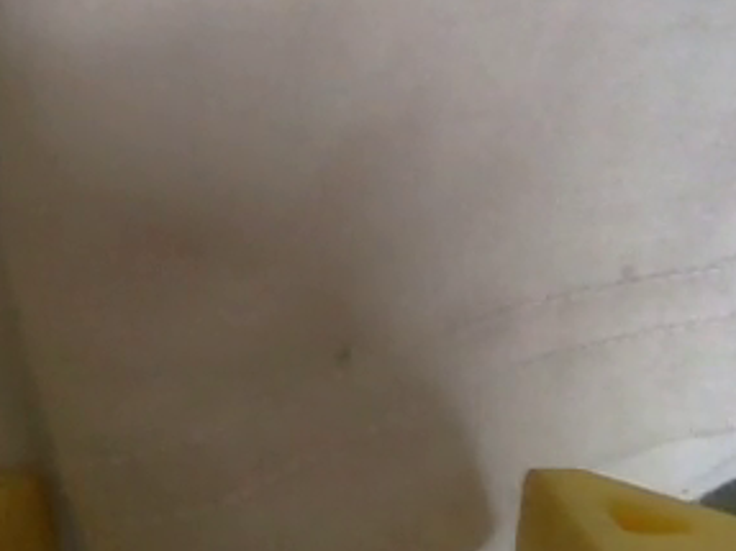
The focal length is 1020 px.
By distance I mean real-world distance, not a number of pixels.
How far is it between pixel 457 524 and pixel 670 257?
0.037 meters

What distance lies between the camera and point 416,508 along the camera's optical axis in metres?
0.106

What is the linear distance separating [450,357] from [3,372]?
43 millimetres

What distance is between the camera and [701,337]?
119 millimetres

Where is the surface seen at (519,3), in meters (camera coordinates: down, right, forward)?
(-0.026, 0.015, 0.097)

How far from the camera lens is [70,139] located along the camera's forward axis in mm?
79

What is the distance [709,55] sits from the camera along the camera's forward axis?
11.1cm

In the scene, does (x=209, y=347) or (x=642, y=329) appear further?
(x=642, y=329)

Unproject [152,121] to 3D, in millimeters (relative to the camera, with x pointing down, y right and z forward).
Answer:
(-13, -18, 82)

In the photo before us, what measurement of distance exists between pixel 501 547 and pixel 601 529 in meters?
0.034

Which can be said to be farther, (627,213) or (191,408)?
(627,213)

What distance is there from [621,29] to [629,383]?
38mm

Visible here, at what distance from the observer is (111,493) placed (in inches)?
3.53

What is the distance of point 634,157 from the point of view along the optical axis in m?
0.109

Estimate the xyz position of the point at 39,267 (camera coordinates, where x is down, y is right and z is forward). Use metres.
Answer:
(-0.001, -0.027, 0.082)

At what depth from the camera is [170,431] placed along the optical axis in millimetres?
90

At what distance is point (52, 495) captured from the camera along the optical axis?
0.312 feet

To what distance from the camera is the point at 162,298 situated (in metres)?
0.087

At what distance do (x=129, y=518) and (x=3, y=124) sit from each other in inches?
1.45

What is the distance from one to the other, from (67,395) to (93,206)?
0.65 inches
